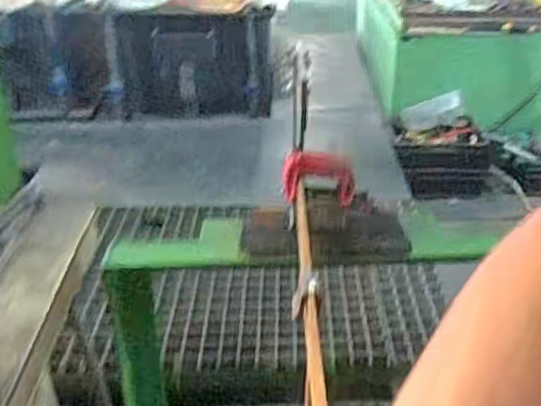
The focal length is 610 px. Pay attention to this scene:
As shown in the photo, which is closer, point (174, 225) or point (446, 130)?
point (174, 225)

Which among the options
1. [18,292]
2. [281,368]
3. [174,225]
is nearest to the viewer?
[18,292]

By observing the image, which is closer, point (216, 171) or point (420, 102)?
point (420, 102)

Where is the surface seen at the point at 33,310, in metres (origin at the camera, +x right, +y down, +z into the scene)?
(-0.275, 0.125, 0.740)

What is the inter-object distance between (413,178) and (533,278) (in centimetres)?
192.2

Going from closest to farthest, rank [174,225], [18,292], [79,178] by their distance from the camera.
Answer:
[18,292] → [174,225] → [79,178]

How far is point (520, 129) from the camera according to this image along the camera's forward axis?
235.5 cm

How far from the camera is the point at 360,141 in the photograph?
219.9cm

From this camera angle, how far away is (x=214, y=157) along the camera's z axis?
2.543 m

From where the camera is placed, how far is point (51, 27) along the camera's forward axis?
7.087ft

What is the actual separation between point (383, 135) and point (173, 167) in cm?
85.3

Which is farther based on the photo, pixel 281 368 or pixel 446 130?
pixel 446 130

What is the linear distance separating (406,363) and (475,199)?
43.53 inches

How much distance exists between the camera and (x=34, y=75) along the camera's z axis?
2.171 metres

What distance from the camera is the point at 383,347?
127.5 centimetres

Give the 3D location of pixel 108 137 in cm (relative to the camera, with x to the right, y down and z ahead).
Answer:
(-59.9, -24.5, 230.6)

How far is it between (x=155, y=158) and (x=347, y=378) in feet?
4.652

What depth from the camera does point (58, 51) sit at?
221.1 cm

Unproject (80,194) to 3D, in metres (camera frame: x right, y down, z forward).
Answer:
(-0.662, -0.033, 2.191)

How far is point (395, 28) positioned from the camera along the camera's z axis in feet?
7.056

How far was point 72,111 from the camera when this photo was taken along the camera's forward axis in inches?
89.58

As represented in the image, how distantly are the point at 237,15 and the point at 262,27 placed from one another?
10.8 centimetres

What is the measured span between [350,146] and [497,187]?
0.583 meters
